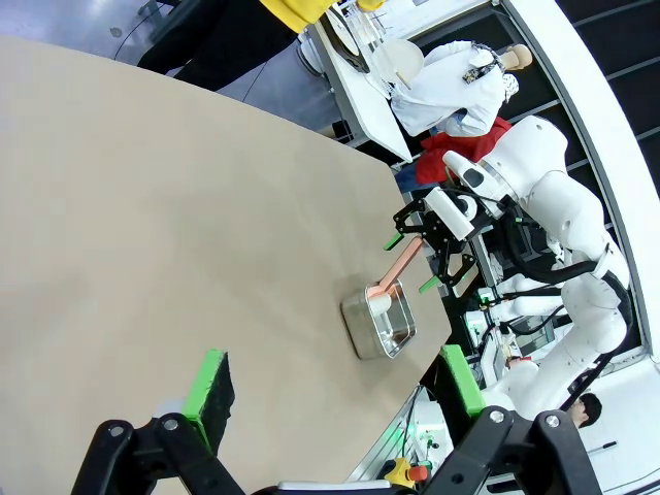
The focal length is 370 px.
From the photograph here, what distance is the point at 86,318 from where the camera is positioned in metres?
0.255

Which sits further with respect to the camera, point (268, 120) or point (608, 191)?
point (608, 191)

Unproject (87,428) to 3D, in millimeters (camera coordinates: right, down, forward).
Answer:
(-183, 133, 220)

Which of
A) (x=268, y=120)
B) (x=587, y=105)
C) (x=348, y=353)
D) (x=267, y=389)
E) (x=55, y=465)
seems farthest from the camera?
(x=587, y=105)

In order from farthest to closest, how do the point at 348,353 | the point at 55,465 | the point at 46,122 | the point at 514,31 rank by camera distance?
the point at 514,31 > the point at 348,353 > the point at 46,122 > the point at 55,465

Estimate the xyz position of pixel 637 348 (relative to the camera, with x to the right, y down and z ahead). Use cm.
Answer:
(363.6, 111.6, 322.7)

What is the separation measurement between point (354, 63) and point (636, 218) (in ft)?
11.733

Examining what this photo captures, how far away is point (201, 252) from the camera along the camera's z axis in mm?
396

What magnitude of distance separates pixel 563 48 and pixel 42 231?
446.1 cm

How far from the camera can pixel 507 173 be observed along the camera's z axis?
503mm

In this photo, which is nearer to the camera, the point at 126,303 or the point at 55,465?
the point at 55,465

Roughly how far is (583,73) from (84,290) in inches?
173.55

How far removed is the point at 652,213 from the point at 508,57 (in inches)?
110.07

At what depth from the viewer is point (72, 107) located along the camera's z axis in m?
0.294

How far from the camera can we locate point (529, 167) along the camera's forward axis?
0.494m

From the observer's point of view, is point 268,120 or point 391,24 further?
point 391,24

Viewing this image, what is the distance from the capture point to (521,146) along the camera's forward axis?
49.5 cm

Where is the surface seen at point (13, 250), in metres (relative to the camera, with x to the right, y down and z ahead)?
(-0.242, -0.002, 0.215)

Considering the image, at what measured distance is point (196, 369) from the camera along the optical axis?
333 millimetres

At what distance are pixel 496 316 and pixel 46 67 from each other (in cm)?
221.0

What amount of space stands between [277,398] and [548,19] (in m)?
4.493

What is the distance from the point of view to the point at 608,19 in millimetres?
2656

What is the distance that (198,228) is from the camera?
1.322 feet
